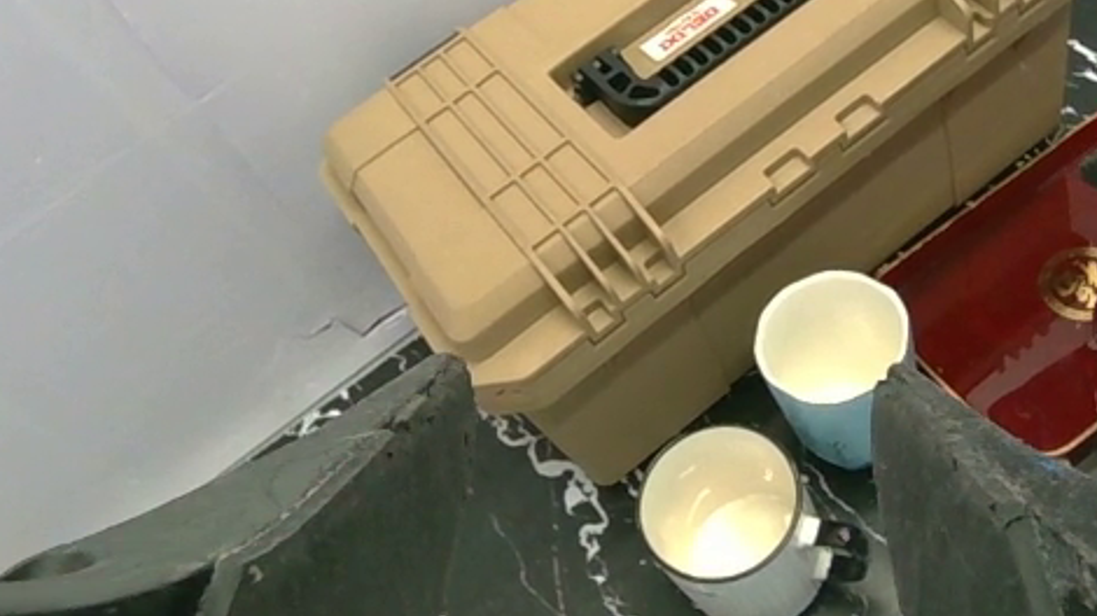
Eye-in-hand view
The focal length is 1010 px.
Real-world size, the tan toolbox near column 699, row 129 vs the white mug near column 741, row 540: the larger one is the tan toolbox.
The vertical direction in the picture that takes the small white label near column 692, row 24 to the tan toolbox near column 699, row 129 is down.
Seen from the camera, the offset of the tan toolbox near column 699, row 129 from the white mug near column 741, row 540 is 2.1 centimeters left, 20.7 centimeters up and 0.4 centimeters back.
